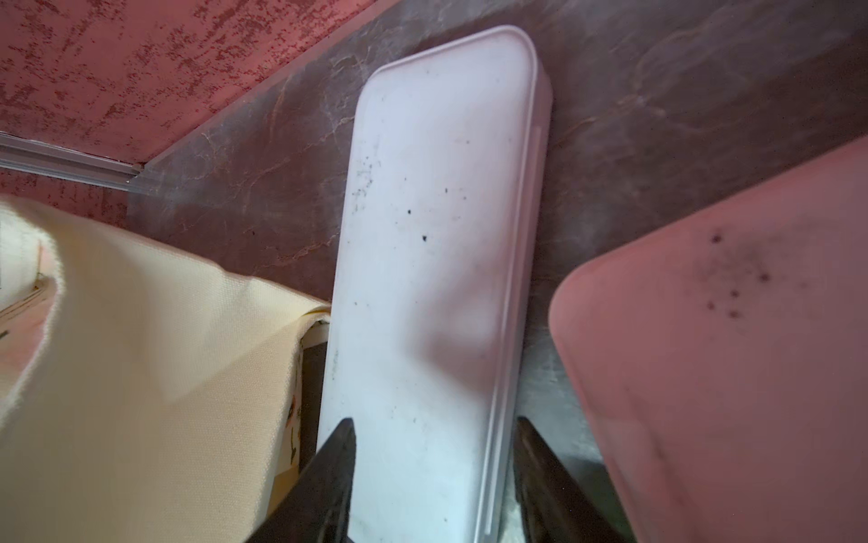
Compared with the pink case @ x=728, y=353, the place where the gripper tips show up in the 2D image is lower.
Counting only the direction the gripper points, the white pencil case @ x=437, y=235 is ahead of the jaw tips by 5 cm.
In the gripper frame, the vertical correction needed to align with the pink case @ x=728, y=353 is 4 cm up.
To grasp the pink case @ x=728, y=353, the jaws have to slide right.
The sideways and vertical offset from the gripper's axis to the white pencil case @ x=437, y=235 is 0 cm to the right and 5 cm up.
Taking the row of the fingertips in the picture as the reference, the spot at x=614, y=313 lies above it.
